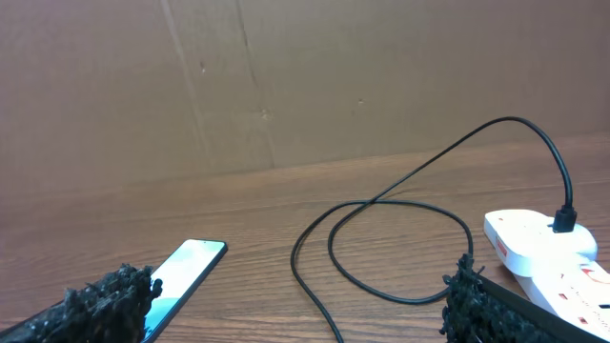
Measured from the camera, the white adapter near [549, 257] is 10 in away.
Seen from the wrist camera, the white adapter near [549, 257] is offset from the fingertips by 8 in to the right.
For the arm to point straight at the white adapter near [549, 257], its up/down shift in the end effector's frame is 4 in down.
